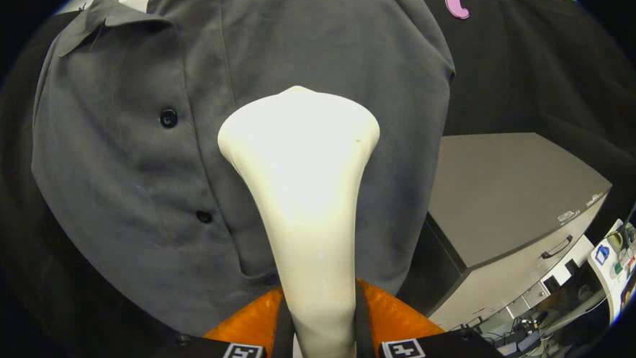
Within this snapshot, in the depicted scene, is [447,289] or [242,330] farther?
[447,289]

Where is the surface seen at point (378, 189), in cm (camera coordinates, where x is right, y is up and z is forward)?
(5.8, -1.2, 21.6)

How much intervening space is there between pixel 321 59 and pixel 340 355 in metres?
0.229

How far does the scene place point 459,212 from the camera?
11.00 inches

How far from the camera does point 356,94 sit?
0.173 meters

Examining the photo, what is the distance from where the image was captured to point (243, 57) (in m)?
0.140

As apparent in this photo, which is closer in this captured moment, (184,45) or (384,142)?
(184,45)

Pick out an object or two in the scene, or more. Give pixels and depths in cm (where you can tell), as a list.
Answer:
- white garment steamer [308,208]: 11.2 cm
- cluttered white cart [619,260]
- dark grey shirt [209,136]

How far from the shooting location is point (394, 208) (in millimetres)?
227

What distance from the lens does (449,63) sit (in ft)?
0.551

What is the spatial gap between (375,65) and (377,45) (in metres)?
0.023

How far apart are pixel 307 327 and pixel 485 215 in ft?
0.966

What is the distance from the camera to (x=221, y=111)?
0.148 metres

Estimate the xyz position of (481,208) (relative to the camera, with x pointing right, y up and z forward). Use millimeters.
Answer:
(239, -49, 275)

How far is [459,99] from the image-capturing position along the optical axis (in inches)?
36.31

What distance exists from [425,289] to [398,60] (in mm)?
354

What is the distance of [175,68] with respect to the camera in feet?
0.418

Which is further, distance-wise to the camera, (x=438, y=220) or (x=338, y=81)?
(x=438, y=220)
